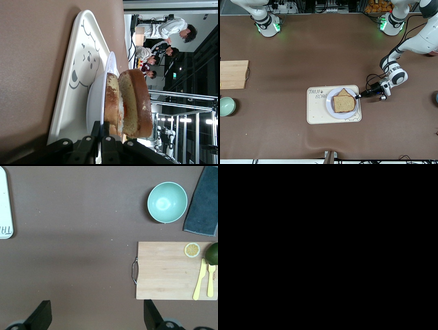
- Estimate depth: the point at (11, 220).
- approx. 588 millimetres
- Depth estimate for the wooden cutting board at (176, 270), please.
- approx. 612 millimetres
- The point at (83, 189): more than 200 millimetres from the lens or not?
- yes
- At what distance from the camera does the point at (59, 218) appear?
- approx. 590 millimetres
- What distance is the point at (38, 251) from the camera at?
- approx. 618 millimetres
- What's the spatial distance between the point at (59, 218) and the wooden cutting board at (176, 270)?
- approx. 492 millimetres
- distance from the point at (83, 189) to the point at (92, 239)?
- approx. 185 millimetres
